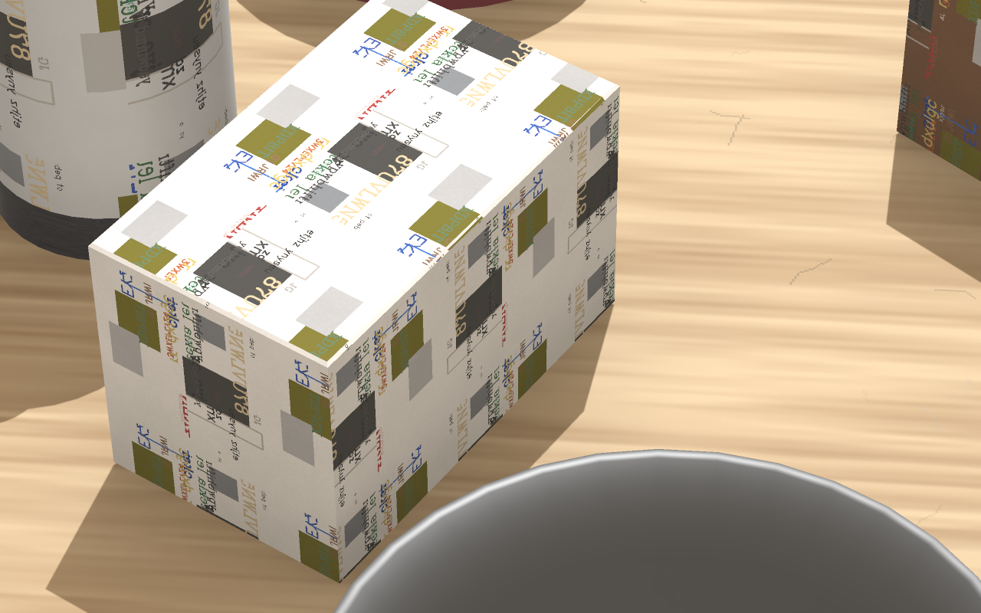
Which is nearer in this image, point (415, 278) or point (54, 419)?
point (415, 278)

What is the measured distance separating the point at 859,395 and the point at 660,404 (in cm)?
5.0

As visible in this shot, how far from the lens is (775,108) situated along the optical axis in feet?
3.091

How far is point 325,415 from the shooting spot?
2.562ft

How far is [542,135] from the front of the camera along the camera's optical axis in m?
0.823

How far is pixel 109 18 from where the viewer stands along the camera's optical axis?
0.845 m

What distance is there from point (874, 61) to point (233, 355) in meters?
0.247

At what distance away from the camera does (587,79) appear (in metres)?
0.838

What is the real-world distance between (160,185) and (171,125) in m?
0.067

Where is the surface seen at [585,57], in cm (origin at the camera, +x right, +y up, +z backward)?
(2.6, 6.9, -95.8)

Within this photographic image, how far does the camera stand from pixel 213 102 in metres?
0.886

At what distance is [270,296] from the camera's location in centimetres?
78.4

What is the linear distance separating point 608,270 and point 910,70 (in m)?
0.105

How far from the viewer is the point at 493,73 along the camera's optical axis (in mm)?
840

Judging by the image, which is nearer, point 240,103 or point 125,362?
point 125,362

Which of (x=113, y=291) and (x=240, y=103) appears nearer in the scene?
(x=113, y=291)

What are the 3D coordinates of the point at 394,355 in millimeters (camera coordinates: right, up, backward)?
(-22, -11, -794)

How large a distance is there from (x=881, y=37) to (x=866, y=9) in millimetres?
13

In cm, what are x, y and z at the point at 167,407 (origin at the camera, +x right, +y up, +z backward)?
(-7.6, -2.4, -81.9)

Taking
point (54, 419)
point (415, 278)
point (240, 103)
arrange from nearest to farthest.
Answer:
1. point (415, 278)
2. point (54, 419)
3. point (240, 103)

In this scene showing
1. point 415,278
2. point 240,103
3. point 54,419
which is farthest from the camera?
point 240,103

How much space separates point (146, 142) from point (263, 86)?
0.266 ft

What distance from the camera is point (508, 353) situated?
33.31 inches
